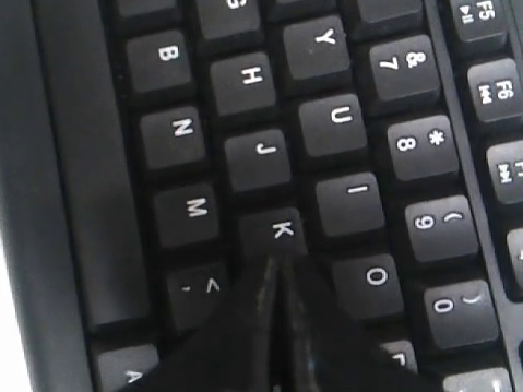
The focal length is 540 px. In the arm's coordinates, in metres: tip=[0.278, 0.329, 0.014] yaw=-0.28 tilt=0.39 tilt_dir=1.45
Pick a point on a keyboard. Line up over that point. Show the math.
Keyboard: pixel (354, 101)
Spot straight below the gripper: (279, 321)
Offset right in the picture ≈ 0.017 m
Offset up in the picture ≈ 0.051 m
Picture right, in the arm's axes = (cos(yaw), sin(yaw)) = (cos(-0.28), sin(-0.28)) = (0.961, -0.276)
Picture up, in the arm's axes = (-sin(yaw), cos(yaw)) = (0.276, 0.961)
Move = offset right * picture right + offset up * picture up = 0.017 * (0.961, -0.276) + 0.051 * (0.276, 0.961) = (0.030, 0.044) m
New position = tip + move = (0.278, 0.329) + (0.030, 0.044) = (0.308, 0.373) m
Distance to move = sqrt(0.030^2 + 0.044^2) = 0.053 m
Lined up to begin with (within 0.02 m)? 0.053 >= 0.02, so no
